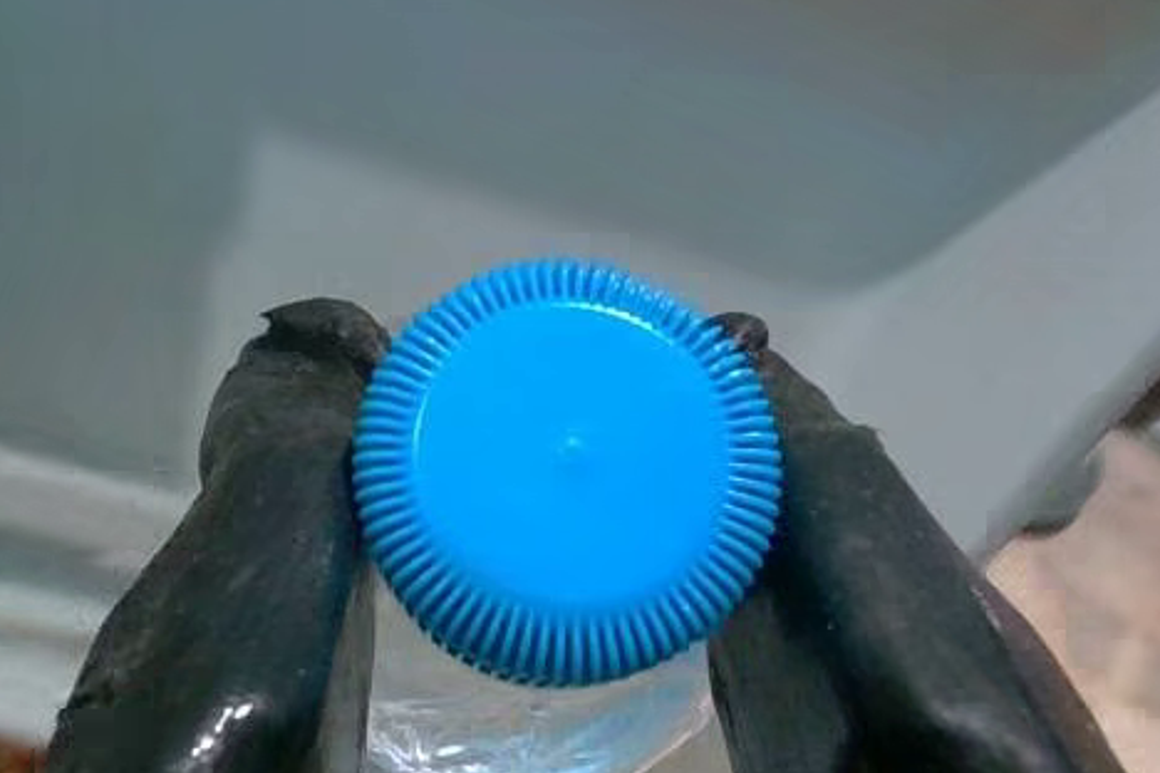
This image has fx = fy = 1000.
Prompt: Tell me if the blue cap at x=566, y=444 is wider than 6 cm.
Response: No

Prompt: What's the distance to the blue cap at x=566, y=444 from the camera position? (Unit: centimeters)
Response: The blue cap at x=566, y=444 sits about 7.3 cm away.

